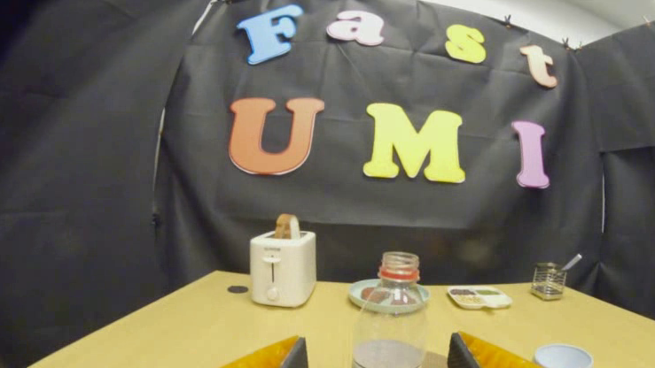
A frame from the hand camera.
Query: how far apart the spot at 199,93 and the spot at 269,192
I need it in m. No need to be exact.
Result: roughly 0.53 meters
Query: Camera distance of the spot at 431,17? I need it in m. No need to be exact.
Result: roughly 1.04 meters
Query: which one is more distant the spot at 406,268 or the spot at 308,280
Result: the spot at 308,280
Query: How far into the scene is the spot at 269,192, counting from the camera? I need it in m. No need to be exact.
Result: roughly 0.90 meters
Query: how far away is the spot at 353,226 from the camera in this shot
I need it in m. No need to be exact.
Result: roughly 0.87 meters
Query: How far is the spot at 353,226 from the spot at 308,280? I need it in m. No need to be exact.
Result: roughly 0.28 meters
Query: Give me the range from the camera to the spot at 199,93. I need it in m. No need to be exact.
Result: roughly 0.97 meters
